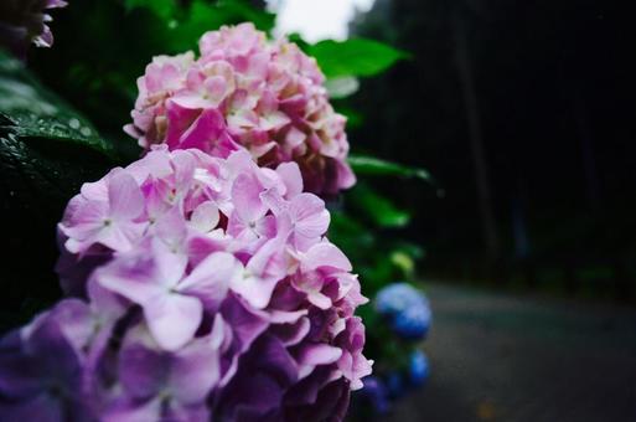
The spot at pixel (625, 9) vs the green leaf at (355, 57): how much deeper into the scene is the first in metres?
Roughly 0.092 metres farther from the camera.
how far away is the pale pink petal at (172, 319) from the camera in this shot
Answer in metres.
I'd say 0.333 metres.
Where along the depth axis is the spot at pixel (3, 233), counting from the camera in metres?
0.368 metres or so.
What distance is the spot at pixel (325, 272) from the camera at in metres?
Approximately 0.380 metres.
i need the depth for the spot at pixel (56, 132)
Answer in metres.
Estimated at 0.380 metres.
